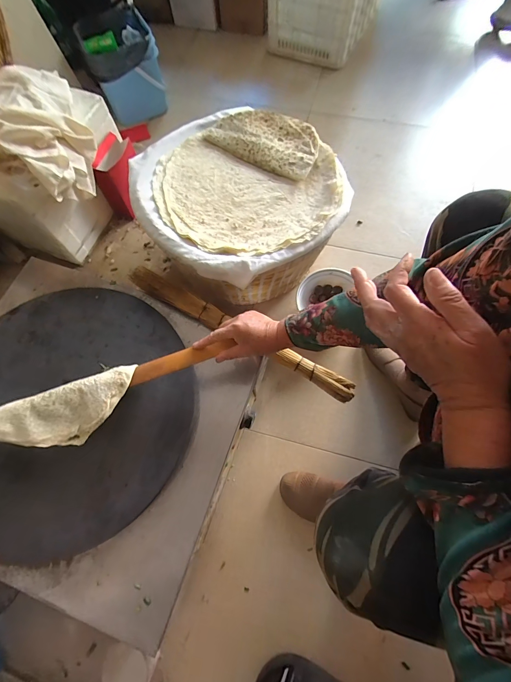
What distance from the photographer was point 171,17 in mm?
1680

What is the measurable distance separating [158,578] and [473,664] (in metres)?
0.486

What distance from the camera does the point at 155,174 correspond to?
2.423ft

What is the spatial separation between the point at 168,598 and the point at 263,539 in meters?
0.237

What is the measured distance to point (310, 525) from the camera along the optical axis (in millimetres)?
696

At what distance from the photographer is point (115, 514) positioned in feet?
1.712

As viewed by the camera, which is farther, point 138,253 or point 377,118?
point 377,118

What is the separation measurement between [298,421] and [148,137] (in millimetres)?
1201

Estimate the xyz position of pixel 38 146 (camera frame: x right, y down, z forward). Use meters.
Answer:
(-0.516, -0.462, 0.730)

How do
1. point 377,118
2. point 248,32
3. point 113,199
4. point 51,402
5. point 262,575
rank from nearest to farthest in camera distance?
1. point 51,402
2. point 262,575
3. point 113,199
4. point 377,118
5. point 248,32

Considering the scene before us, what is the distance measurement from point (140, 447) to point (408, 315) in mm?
506

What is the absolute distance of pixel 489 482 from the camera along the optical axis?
0.772ft

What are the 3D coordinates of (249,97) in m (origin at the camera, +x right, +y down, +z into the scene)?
(-0.025, -1.002, 1.262)

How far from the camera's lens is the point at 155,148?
0.776m

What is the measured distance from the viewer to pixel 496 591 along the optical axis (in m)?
0.217

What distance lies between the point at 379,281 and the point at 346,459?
0.482 m

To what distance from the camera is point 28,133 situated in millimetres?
714

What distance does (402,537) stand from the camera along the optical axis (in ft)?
0.879

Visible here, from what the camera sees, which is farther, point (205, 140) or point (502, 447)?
point (205, 140)

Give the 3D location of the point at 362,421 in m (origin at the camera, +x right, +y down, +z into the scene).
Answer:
(0.269, 0.201, 0.769)

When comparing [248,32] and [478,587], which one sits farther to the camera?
[248,32]

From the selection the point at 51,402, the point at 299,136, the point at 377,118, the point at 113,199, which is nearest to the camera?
the point at 51,402

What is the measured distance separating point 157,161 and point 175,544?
831mm
